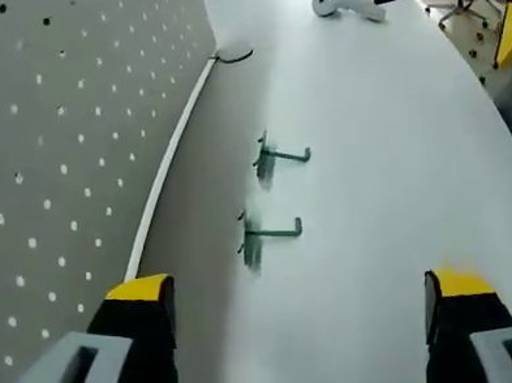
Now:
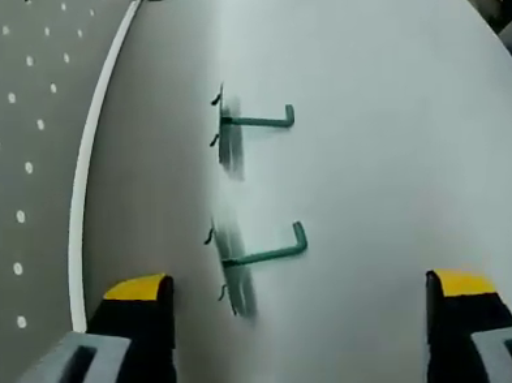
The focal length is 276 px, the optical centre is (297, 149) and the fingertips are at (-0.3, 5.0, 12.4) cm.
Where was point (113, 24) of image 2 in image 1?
[193, 76]
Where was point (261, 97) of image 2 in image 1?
[291, 140]
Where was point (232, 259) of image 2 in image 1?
[252, 231]
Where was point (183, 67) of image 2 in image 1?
[241, 117]
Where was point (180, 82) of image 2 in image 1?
[238, 128]
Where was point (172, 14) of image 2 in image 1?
[239, 76]
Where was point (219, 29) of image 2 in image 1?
[271, 91]
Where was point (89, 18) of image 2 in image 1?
[162, 64]
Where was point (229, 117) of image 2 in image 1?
[268, 151]
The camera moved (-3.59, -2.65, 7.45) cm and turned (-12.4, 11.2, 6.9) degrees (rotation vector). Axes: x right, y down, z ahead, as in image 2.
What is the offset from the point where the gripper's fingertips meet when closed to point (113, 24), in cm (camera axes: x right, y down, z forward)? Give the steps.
Same point in image 1: (193, 76)
Lens distortion: too large to triangulate
Depth ~ 18.4 cm
Right of the camera ~ -16.1 cm
Down from the camera ~ -11.0 cm
From the fingertips = (right, down, depth) - fingertips = (-16.1, -11.0, 18.4) - (-0.3, 5.0, 12.4) = (-15.8, -16.0, 6.0) cm
Between the fingers? no
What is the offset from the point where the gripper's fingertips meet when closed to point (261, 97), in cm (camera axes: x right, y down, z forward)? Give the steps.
Same point in image 1: (291, 140)
Lens distortion: small
Without the rotation = (291, 140) rotated by (12.4, -11.2, -6.9) degrees = (230, 82)
Shift in x = 230 - 261 = -31 px
Pixels from centre = 230 - 297 = -67 px
Depth = (focal length * move right - pixels from centre * move ahead) / shift = (276 * (-3.59) - (-67) * 7.45) / (-31) = (-990.84 - (-499.15)) / (-31) = -491.69 / (-31) = 15.9 cm
Right of the camera ~ -2.2 cm
Down from the camera ~ -3.1 cm
From the fingertips = (right, down, depth) - fingertips = (-2.2, -3.1, 15.9) - (-0.3, 5.0, 12.4) = (-1.9, -8.1, 3.5) cm
Between the fingers? no
